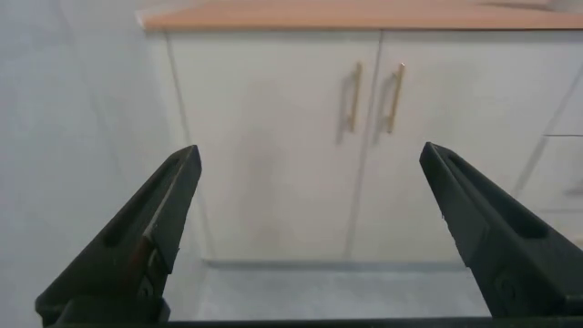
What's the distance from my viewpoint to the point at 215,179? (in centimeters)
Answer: 73.1
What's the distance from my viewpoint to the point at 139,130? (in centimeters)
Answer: 53.3
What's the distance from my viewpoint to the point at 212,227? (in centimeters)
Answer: 82.2
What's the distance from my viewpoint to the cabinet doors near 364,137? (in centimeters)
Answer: 67.9
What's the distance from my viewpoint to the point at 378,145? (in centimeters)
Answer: 69.5
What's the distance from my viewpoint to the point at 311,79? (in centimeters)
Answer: 59.8
